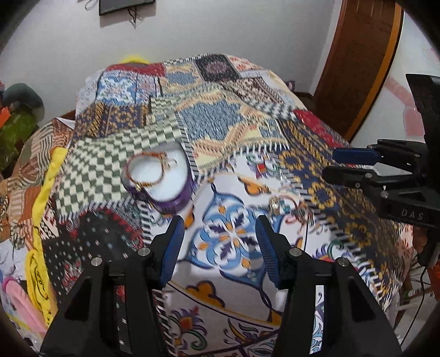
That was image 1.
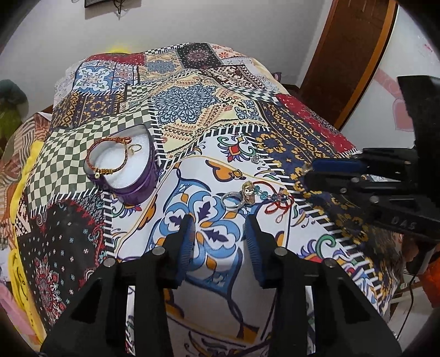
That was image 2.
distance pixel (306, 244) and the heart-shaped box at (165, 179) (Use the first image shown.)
~18.3 cm
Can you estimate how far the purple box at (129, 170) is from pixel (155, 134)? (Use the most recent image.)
~8.5 cm
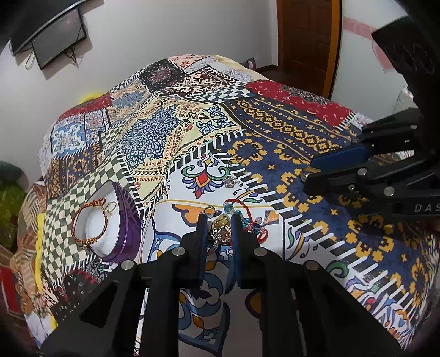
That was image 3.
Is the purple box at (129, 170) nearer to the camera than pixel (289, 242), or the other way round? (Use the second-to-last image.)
Pixel (289, 242)
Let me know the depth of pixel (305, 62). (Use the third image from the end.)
~144.0 cm
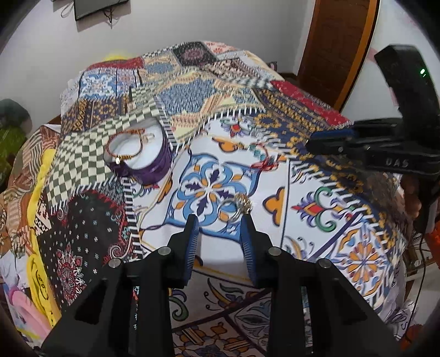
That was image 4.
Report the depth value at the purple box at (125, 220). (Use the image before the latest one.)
~15.4 cm
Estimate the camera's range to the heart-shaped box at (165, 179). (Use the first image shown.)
~21.1 cm
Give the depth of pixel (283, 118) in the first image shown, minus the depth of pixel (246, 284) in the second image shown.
21.8 cm
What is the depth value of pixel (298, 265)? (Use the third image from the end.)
~6.6 cm
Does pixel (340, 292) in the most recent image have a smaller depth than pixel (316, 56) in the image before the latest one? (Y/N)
Y
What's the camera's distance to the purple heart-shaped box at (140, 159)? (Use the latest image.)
~19.4 cm
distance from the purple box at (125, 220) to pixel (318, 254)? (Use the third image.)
~17.7 cm
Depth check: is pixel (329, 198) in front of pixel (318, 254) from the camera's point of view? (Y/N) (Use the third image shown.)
N
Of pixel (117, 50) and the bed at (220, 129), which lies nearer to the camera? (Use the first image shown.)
The bed at (220, 129)
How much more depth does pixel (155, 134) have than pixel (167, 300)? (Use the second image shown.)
~14.2 cm
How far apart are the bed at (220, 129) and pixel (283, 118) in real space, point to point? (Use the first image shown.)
~13.6 cm
